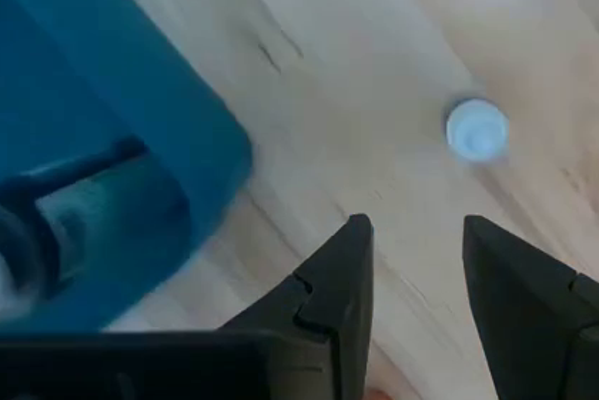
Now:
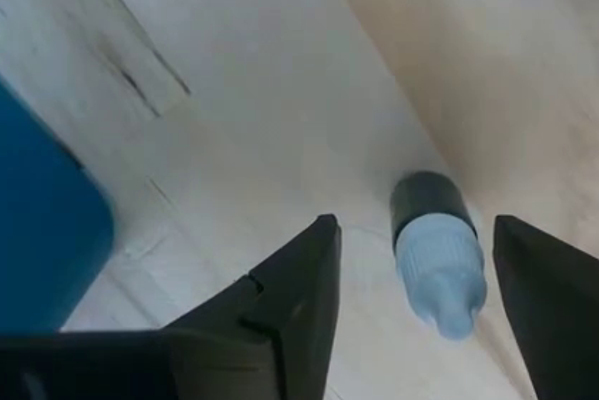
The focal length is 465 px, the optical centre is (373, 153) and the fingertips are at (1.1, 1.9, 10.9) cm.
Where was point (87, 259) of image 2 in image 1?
[232, 177]
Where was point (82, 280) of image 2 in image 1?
[228, 193]
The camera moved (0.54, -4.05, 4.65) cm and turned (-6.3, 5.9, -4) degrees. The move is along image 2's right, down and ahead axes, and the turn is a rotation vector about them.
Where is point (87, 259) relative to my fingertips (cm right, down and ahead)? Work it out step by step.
In image 1: (232, 177)
Lens distortion: small
With the camera's turn undone = (232, 177) rotated by (6.3, -5.9, 4) degrees = (178, 114)
Parallax in y = 114 - 259 = -145 px
Pixels from centre = 114 - 153 = -39 px
Depth = (focal length * move down - pixels from centre * move ahead) / parallax = (465 * (-4.05) - (-39) * 4.65) / (-145) = (-1883.25 - (-181.35)) / (-145) = -1701.9 / (-145) = 11.7 cm
Right of the camera = (x - centre x) * depth / focal length = (87 - 373) * 11.7 / 465 = -7.2 cm
Down from the camera = (y - centre y) * depth / focal length = (259 - 153) * 11.7 / 465 = 2.7 cm
From the fingertips = (right, down, depth) - fingertips = (-7.2, 2.7, 11.7) - (1.1, 1.9, 10.9) = (-8.3, 0.8, 0.8) cm
Is that point where the fingertips would close? no
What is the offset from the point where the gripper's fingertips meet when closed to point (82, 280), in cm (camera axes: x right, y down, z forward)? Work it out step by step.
In image 1: (228, 193)
Lens distortion: small
With the camera's turn undone = (228, 193) rotated by (6.3, -5.9, 4) degrees = (173, 130)
Parallax in y = 130 - 280 = -150 px
Pixels from centre = 130 - 153 = -23 px
Depth = (focal length * move down - pixels from centre * move ahead) / parallax = (465 * (-4.05) - (-23) * 4.65) / (-150) = (-1883.25 - (-106.95)) / (-150) = -1776.3 / (-150) = 11.8 cm
Right of the camera = (x - centre x) * depth / focal length = (82 - 373) * 11.8 / 465 = -7.4 cm
Down from the camera = (y - centre y) * depth / focal length = (280 - 153) * 11.8 / 465 = 3.2 cm
From the fingertips = (right, down, depth) - fingertips = (-7.4, 3.2, 11.8) - (1.1, 1.9, 10.9) = (-8.5, 1.3, 0.9) cm
Is that point where the fingertips would close? no
